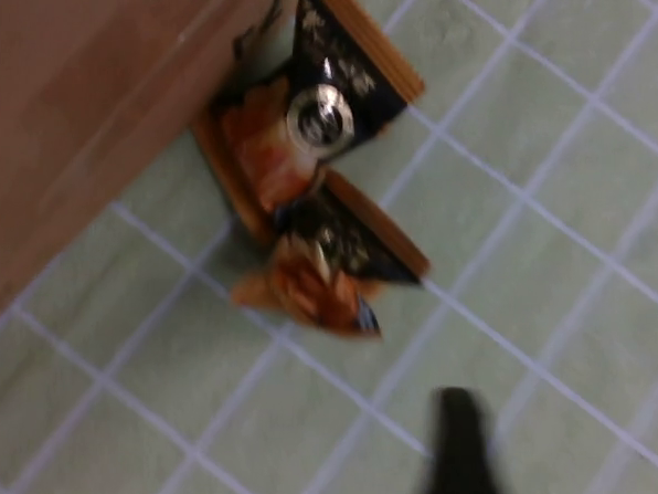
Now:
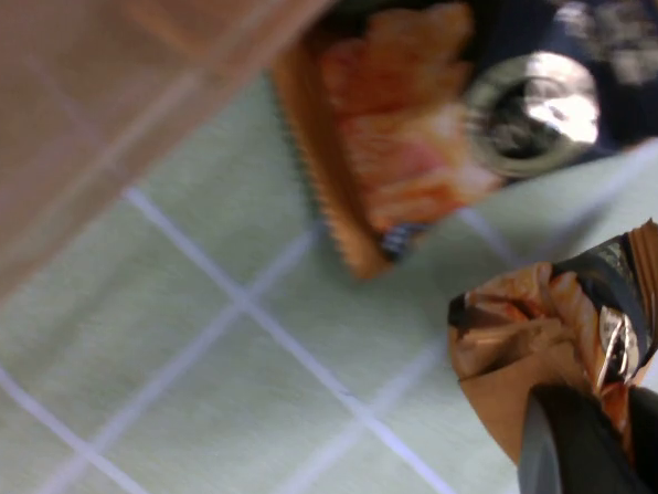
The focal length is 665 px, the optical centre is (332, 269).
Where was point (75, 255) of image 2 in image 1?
[86, 251]
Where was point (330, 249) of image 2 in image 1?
[243, 228]
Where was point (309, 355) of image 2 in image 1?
[238, 296]
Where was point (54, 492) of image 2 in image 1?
[81, 406]
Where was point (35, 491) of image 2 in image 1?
[69, 407]
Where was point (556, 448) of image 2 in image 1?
on the gripper
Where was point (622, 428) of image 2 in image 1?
on the gripper
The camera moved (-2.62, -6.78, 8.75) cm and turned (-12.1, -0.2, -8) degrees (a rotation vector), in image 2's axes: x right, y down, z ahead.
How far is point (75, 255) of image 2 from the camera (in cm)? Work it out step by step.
In image 1: (86, 251)
Lens distortion: small
Without the rotation = (86, 251) rotated by (12.1, 0.2, 8) degrees = (95, 72)
Disparity in y = 72 - 255 = -183 px
Pixels from centre = 72 - 269 = -197 px
Depth = (focal length * move down - pixels from centre * move ahead) / disparity = (665 * (-6.78) - (-197) * 8.75) / (-183) = (-4508.7 - (-1723.75)) / (-183) = -2784.95 / (-183) = 15.2 cm
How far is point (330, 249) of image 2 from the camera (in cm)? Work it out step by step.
In image 1: (243, 228)
Lens distortion: small
Without the rotation = (243, 228) rotated by (12.1, 0.2, 8) degrees = (259, 71)
Disparity in y = 71 - 249 = -178 px
Pixels from centre = 71 - 269 = -198 px
Depth = (focal length * move down - pixels from centre * move ahead) / disparity = (665 * (-6.78) - (-198) * 8.75) / (-178) = (-4508.7 - (-1732.5)) / (-178) = -2776.2 / (-178) = 15.6 cm
